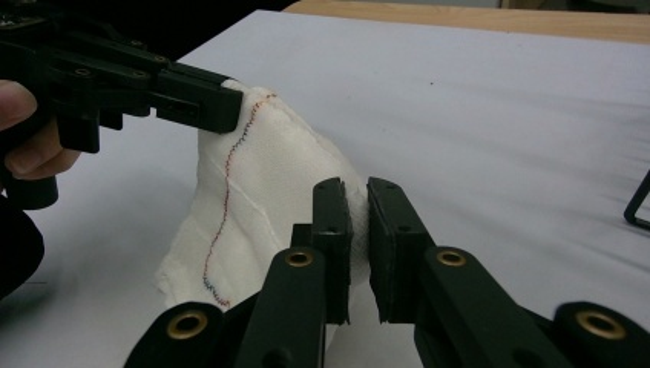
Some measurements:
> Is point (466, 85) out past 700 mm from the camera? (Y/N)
N
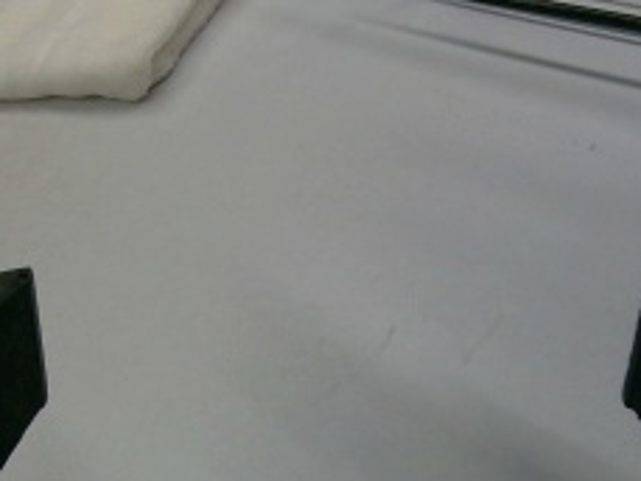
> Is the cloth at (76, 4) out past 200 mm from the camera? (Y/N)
Y
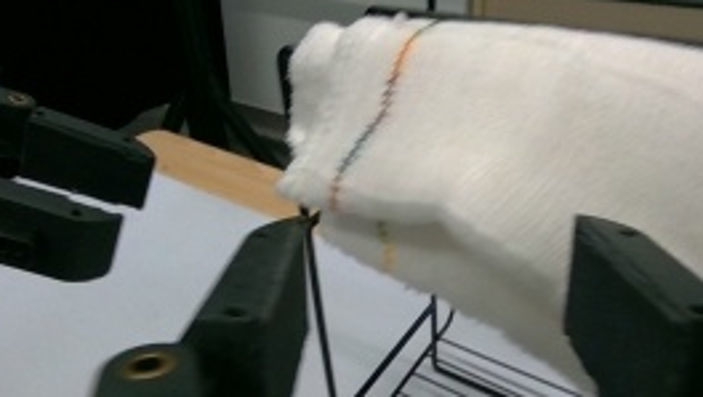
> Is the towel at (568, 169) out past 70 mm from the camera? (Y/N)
Y
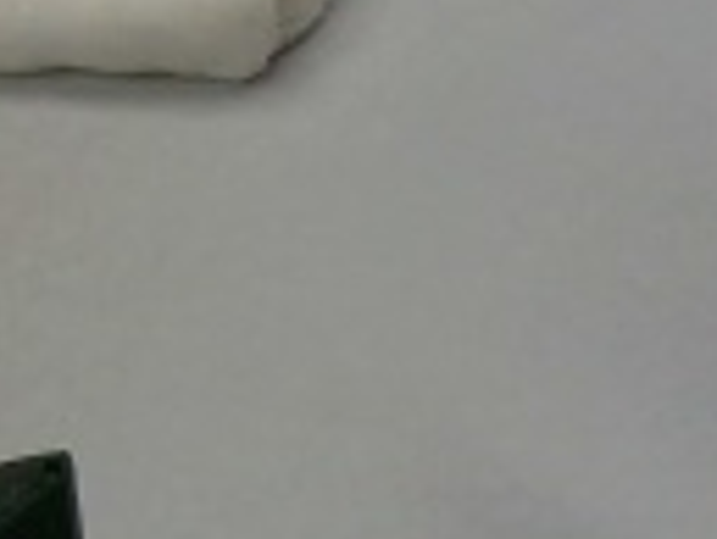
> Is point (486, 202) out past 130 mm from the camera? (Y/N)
Y
